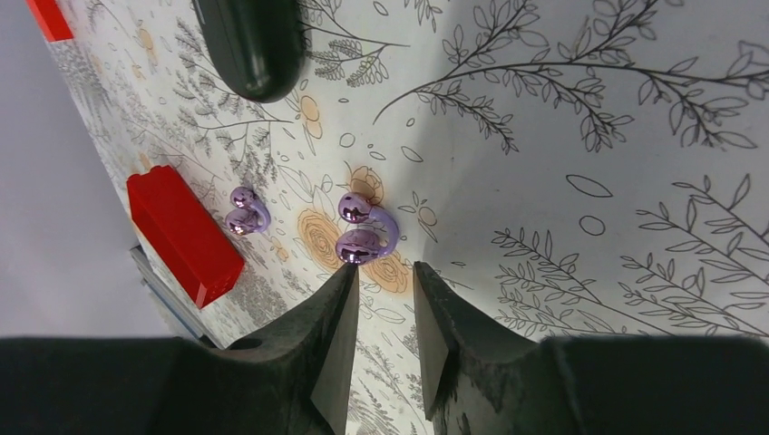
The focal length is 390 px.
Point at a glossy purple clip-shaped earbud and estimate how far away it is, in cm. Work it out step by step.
Location: (241, 221)
Endpoints: (244, 234), (254, 192)
Span in pixels = sqrt((254 - 244)^2 + (234 - 192)^2) = 43 px
Physical span ≈ 2.6 cm
Depth = focal length * physical span / span in pixels = 390 * 2.6 / 43 = 23.6 cm
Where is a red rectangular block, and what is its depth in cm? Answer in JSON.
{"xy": [204, 262], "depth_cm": 27.6}
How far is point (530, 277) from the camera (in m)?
0.12
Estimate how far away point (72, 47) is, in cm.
31.9
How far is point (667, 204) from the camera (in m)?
0.09
